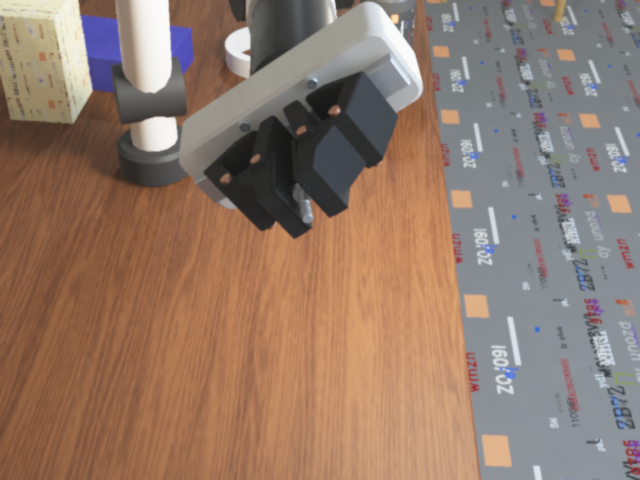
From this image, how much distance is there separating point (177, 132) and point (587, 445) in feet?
3.490

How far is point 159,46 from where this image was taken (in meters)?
0.843

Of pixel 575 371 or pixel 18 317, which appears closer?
pixel 18 317

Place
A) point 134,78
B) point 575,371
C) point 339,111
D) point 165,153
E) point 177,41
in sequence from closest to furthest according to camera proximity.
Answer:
point 339,111, point 134,78, point 165,153, point 177,41, point 575,371

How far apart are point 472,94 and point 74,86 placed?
1772 millimetres

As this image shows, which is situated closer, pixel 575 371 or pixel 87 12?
pixel 87 12

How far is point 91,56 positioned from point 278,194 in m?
0.778

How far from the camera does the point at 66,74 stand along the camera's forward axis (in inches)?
39.30

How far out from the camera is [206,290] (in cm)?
82.1

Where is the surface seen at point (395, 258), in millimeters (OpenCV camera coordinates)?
(69, 17, 858)

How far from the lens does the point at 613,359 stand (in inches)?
72.44

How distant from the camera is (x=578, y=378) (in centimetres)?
180.0

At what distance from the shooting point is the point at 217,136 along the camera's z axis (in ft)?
1.284

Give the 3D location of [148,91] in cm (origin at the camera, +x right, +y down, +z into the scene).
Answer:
(-16.1, -14.0, 88.1)

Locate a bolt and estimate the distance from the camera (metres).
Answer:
(303,203), 0.348 metres

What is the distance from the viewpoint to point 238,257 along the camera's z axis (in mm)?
856

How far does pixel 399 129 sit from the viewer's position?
1030 mm

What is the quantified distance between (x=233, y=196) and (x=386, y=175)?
601 millimetres
